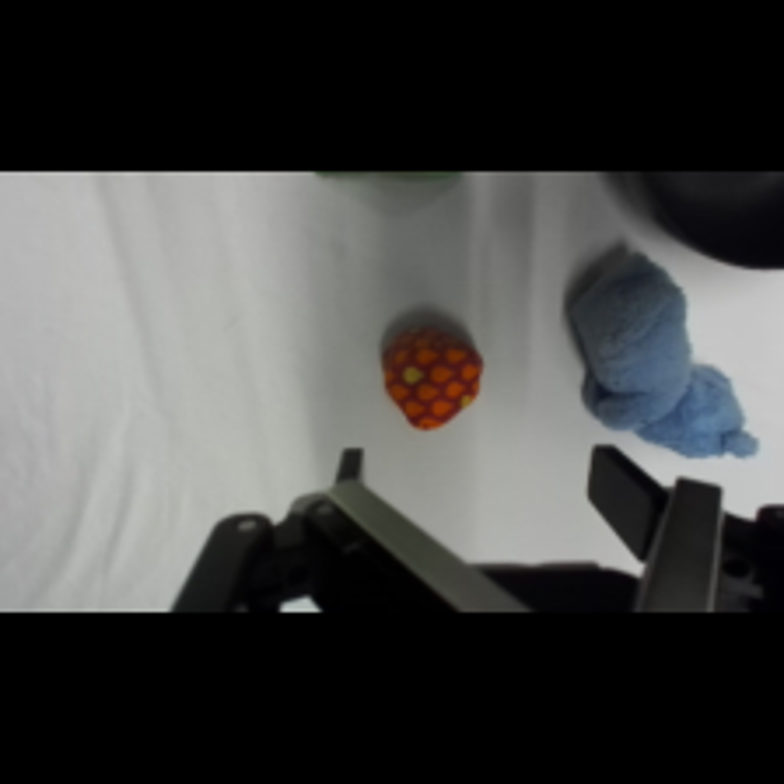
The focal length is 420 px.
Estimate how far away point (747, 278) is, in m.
0.30
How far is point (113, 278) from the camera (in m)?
0.30
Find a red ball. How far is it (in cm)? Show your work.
Location: (432, 379)
Opposite edges: (393, 337), (463, 407)
Size in pixels = √((463 - 393)² + (407 - 337)²) = 99 px
Physical size ≈ 6.9 cm
Depth = focal length × physical size / size in pixels = 420 × 6.9 / 99 = 29.3 cm
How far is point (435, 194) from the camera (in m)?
0.28
